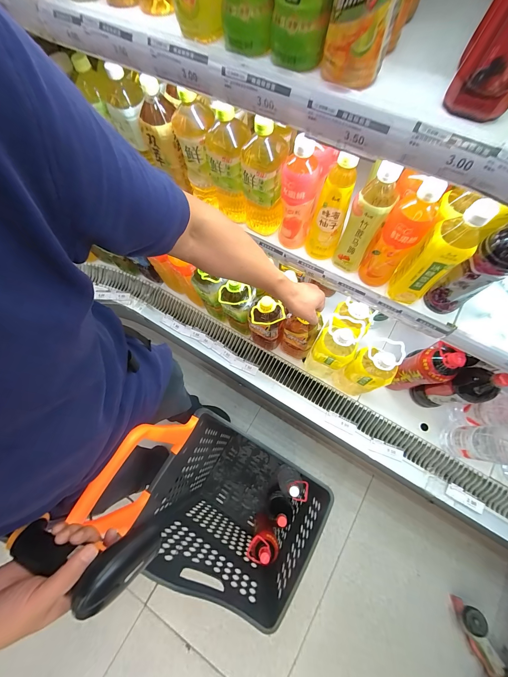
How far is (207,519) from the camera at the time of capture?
0.997m

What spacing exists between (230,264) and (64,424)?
0.304 m

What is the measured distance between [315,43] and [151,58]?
248 mm

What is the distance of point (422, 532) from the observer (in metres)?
1.205

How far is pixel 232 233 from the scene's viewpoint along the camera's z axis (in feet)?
1.277

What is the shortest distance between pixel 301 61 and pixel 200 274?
49.4cm

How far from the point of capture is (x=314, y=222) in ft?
1.684

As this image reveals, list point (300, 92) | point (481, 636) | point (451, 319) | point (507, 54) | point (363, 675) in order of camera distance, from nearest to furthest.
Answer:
point (507, 54), point (300, 92), point (451, 319), point (481, 636), point (363, 675)

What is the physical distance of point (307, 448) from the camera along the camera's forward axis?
1.324m

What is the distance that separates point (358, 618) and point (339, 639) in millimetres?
132

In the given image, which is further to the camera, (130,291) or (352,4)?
(130,291)

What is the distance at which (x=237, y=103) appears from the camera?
1.181 ft

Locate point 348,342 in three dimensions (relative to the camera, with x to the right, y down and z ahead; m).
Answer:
(0.229, 0.009, 0.619)

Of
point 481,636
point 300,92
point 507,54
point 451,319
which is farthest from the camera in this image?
point 481,636

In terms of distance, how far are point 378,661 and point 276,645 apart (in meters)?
0.462

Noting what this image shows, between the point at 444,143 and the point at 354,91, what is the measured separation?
117 mm

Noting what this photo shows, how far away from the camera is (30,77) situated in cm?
14.4

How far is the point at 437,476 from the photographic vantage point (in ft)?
2.664

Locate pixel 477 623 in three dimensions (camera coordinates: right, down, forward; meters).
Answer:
(0.894, 1.144, 1.021)

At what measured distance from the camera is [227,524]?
1069 mm

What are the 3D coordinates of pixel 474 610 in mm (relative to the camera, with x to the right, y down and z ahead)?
(909, 1122, 1049)

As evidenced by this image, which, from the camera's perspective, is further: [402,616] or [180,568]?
[402,616]

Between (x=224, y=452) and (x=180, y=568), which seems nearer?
(x=180, y=568)
